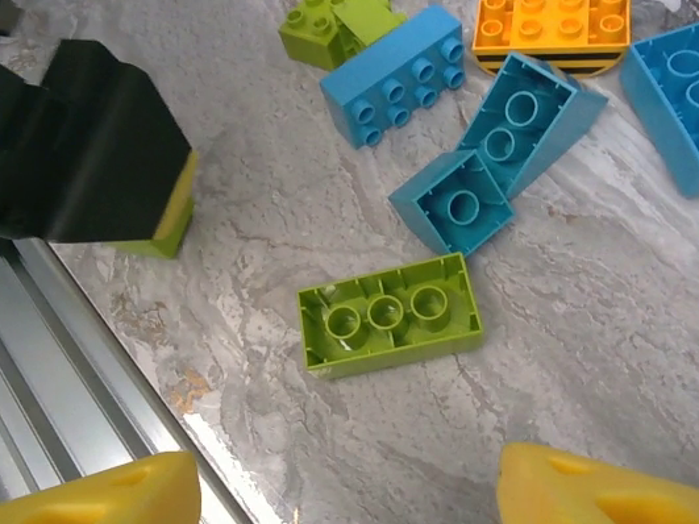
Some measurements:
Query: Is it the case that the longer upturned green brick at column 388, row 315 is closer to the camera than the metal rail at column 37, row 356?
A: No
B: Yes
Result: B
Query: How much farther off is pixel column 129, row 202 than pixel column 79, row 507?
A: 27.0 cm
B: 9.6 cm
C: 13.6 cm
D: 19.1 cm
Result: B
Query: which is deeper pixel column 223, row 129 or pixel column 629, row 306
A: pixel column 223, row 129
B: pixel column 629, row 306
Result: A
